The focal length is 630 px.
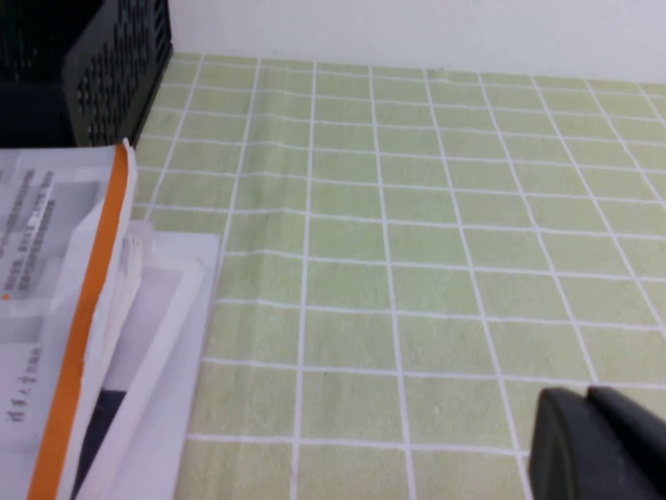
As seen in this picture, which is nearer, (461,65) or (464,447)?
(464,447)

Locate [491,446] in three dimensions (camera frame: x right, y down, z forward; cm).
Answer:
(7.8, 8.9, 29.7)

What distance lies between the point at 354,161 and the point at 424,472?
24.0cm

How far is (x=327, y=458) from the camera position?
0.282 metres

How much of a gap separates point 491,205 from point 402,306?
12.4cm

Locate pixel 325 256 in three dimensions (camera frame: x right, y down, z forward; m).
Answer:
(0.000, 0.000, 0.379)

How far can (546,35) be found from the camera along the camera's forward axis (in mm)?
559

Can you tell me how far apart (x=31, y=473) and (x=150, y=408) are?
0.097m

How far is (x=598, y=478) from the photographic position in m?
0.081

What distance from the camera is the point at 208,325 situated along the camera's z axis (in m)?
0.327

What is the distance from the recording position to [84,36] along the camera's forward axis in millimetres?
309

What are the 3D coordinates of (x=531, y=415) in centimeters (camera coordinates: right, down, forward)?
(10.1, 7.8, 31.1)

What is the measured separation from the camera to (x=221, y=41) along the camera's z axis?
543 mm

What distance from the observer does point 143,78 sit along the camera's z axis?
1.440 feet

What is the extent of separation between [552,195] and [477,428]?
0.214m

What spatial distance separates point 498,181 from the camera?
0.456 meters

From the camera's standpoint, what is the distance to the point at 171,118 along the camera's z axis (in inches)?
18.25

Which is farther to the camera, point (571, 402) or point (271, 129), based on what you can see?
point (271, 129)

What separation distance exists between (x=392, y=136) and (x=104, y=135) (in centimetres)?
22.1

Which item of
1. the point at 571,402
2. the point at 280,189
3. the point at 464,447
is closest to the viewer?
the point at 571,402

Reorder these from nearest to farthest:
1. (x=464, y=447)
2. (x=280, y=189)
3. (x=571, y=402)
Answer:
(x=571, y=402) → (x=464, y=447) → (x=280, y=189)

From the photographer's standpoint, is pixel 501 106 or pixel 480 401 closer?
pixel 480 401

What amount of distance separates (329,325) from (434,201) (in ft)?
0.457
